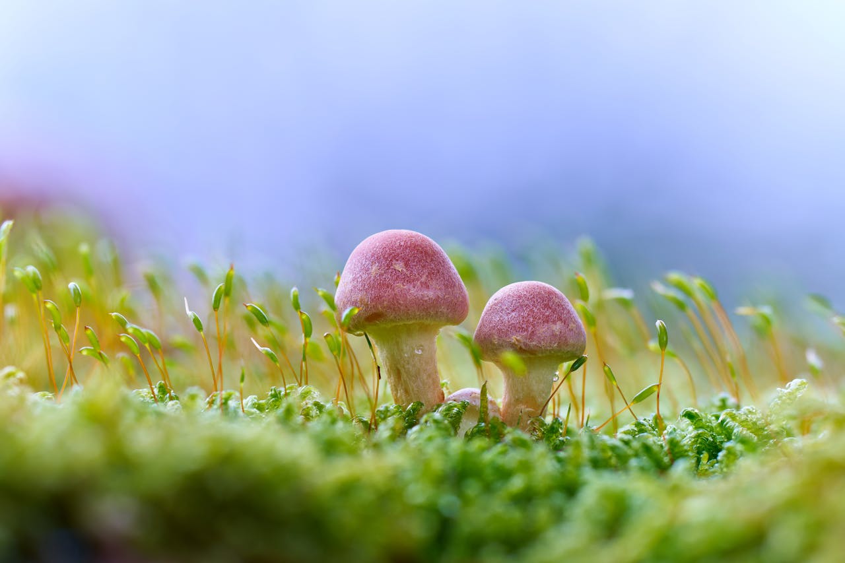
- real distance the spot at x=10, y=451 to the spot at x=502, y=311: 6 cm.
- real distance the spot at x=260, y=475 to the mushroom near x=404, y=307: 4 cm.
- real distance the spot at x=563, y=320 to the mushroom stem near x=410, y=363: 2 cm.
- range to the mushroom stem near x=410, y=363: 11 cm.
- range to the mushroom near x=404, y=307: 10 cm.
